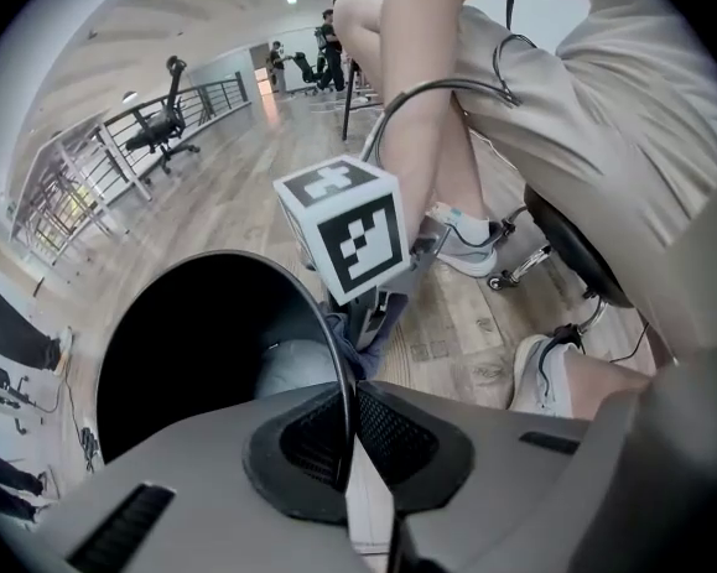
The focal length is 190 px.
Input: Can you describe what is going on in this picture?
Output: A wide-angle view looks past a grey gripper at a large, dark, round-mouthed container and a cube with black and white markers. Someone in beige shorts and light sneakers sits close by on the right. Behind them is a bright room with a wooden floor, a railing and a few people standing in the distance.
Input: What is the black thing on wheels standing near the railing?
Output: An office chair
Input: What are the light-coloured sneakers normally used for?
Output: Wearing on the feet
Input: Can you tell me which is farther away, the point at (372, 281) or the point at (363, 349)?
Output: the point at (363, 349)
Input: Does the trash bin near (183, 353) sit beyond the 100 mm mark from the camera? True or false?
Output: true
